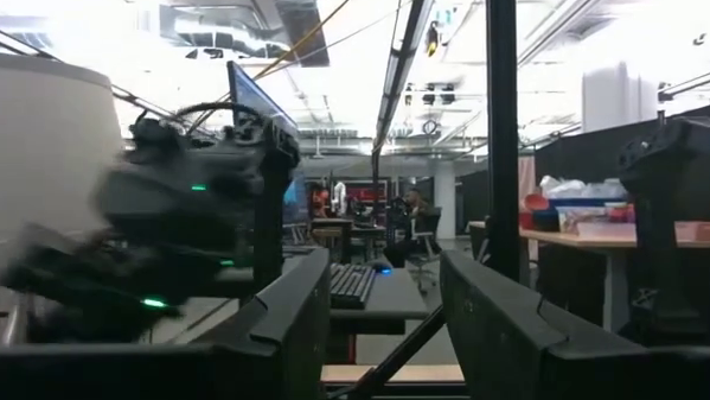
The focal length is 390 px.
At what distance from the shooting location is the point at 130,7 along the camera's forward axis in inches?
130.90

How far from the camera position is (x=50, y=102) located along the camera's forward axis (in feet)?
1.339

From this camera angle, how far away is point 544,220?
225.1cm

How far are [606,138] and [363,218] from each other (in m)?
2.664

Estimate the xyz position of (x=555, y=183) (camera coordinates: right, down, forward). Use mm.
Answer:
(1339, -111, 2568)

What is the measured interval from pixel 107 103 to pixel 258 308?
0.524 metres

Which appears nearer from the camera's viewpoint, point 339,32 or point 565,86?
point 339,32

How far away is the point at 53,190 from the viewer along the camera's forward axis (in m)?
0.405

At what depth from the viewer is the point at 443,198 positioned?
5.030 metres

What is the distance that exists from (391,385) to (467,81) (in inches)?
183.14

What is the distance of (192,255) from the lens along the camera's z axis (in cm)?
29.6

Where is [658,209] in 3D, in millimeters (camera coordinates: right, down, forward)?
(505, 16, 637)

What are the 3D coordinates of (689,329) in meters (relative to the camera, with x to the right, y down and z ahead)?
(0.510, 0.197, 0.585)

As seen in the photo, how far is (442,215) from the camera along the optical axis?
195.95 inches

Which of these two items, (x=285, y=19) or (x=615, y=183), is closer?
(x=615, y=183)

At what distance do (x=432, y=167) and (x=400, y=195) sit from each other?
1.945 ft

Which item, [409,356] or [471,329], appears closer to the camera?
[471,329]

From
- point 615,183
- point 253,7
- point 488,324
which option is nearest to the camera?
point 488,324

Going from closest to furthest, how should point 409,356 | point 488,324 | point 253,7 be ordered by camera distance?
point 488,324
point 409,356
point 253,7

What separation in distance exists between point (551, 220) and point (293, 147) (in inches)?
80.87

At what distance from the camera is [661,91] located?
11.749 feet

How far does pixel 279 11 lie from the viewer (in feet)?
11.058

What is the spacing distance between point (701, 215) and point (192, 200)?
2550mm
